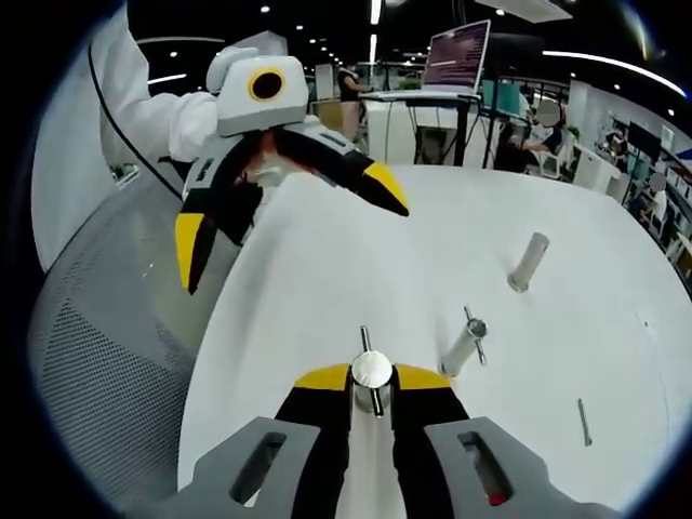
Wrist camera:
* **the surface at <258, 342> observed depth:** 18 cm
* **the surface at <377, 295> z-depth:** 22 cm
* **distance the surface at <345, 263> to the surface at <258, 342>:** 12 cm
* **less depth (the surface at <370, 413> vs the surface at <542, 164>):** the surface at <370, 413>
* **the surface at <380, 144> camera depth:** 179 cm
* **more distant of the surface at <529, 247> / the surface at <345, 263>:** the surface at <345, 263>
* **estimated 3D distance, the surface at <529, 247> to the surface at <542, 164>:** 230 cm
